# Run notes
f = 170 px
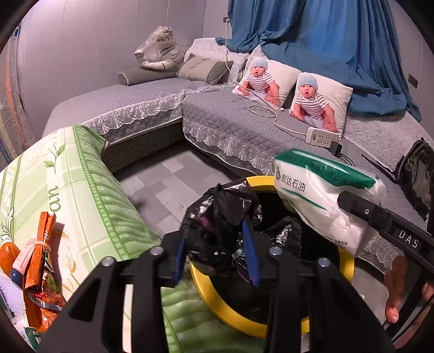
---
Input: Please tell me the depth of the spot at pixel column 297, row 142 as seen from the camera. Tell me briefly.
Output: It's 25.1 inches away.
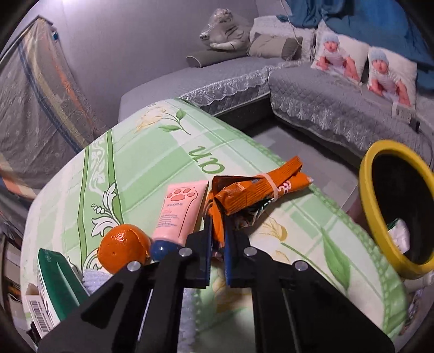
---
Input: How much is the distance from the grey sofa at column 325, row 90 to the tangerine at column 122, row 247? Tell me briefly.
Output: I get 36.6 inches.
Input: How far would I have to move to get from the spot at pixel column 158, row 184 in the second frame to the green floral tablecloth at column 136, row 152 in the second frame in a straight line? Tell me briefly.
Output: Just about 4.4 inches.
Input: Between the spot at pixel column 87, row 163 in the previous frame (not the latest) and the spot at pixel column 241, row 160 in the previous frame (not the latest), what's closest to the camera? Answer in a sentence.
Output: The spot at pixel column 87, row 163 in the previous frame (not the latest) is nearer the lens.
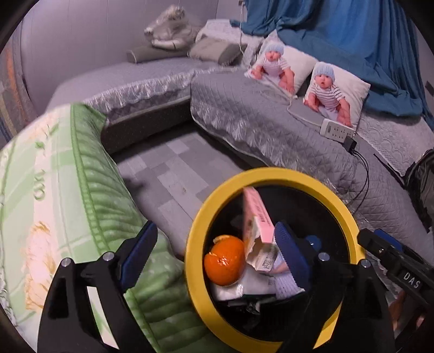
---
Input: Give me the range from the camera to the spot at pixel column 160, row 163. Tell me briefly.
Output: Estimated at 37.5 inches.
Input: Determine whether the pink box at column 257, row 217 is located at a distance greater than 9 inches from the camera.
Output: No
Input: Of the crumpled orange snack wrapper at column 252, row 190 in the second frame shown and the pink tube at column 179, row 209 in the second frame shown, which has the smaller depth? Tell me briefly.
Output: The crumpled orange snack wrapper is closest.
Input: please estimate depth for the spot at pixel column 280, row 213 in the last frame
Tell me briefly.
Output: Maybe 10.4 inches.
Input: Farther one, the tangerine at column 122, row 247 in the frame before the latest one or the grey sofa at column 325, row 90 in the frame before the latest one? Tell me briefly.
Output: That's the grey sofa.
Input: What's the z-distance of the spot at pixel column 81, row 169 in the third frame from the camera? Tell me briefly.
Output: Approximately 7.2 inches.
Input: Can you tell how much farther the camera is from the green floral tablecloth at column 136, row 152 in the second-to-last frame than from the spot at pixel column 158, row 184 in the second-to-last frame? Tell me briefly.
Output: 2.6 inches.
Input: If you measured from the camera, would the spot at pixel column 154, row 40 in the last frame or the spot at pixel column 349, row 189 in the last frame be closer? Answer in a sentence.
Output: The spot at pixel column 349, row 189 in the last frame is closer.
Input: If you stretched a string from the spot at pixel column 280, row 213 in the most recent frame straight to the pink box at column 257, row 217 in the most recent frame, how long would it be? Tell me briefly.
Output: My estimate is 5.2 inches.
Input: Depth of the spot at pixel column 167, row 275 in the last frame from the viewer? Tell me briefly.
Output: I'd say 6.1 inches.
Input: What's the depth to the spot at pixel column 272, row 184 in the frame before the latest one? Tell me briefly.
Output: Roughly 5.5 inches.
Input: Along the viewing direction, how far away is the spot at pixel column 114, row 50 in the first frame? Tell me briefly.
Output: It's 41.8 inches away.
